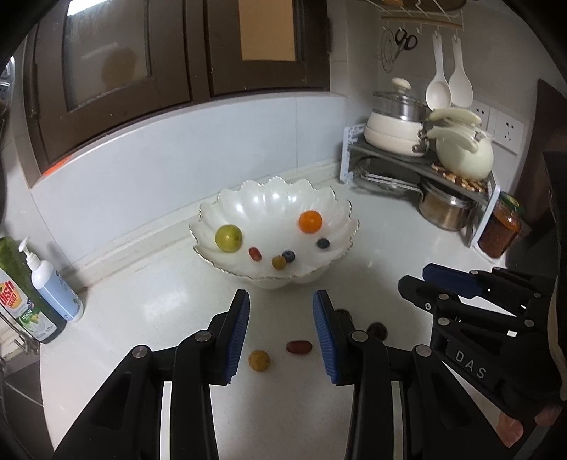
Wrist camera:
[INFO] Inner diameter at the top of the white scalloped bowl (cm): 26 cm
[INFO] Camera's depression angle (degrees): 38°
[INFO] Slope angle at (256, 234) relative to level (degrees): 3°
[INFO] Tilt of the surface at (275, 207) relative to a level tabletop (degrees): 42°
